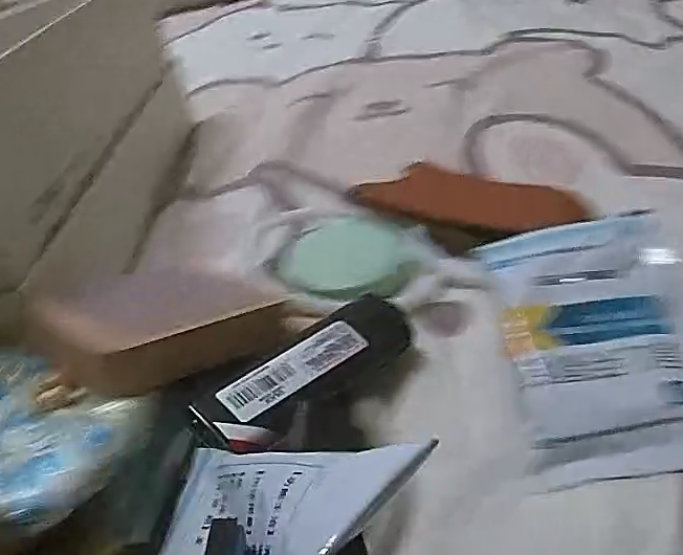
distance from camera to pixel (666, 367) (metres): 0.184
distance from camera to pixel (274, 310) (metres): 0.207
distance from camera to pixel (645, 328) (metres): 0.193
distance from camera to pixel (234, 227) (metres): 0.309
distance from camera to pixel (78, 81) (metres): 0.265
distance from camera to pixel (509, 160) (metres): 0.330
